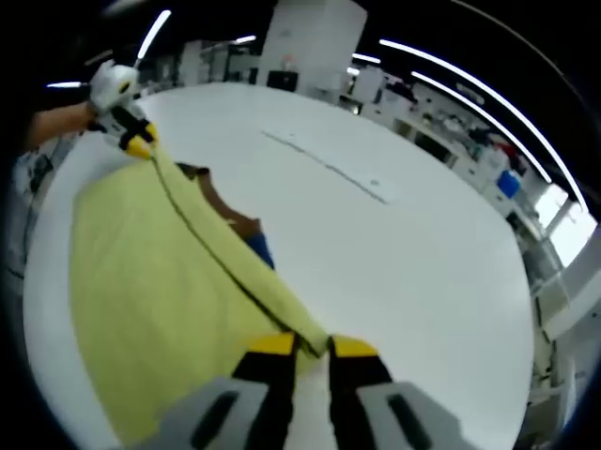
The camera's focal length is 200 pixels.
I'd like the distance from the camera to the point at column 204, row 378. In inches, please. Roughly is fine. 3 inches
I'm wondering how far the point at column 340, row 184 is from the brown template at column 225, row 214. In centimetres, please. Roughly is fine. 17 centimetres
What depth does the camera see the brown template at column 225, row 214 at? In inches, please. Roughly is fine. 7 inches
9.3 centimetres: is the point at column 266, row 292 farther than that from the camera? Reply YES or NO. YES
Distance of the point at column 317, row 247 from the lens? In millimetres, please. 185 millimetres
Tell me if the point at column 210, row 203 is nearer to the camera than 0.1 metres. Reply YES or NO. NO
